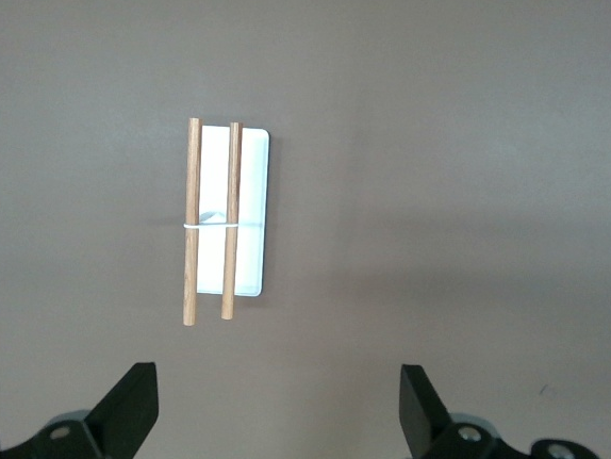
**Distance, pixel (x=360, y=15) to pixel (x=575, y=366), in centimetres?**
61.3 cm

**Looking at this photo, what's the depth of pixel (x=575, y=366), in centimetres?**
63.0 cm

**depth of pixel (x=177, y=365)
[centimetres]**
63.1 cm

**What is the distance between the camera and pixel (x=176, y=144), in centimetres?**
58.8 cm

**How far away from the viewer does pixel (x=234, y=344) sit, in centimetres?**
62.6 cm

